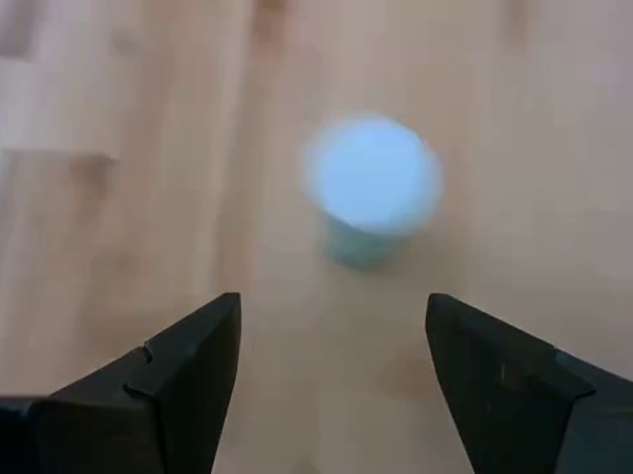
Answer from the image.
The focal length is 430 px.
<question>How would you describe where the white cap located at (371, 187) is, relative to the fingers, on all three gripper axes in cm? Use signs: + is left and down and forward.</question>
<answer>(-0.5, -3.4, -0.4)</answer>
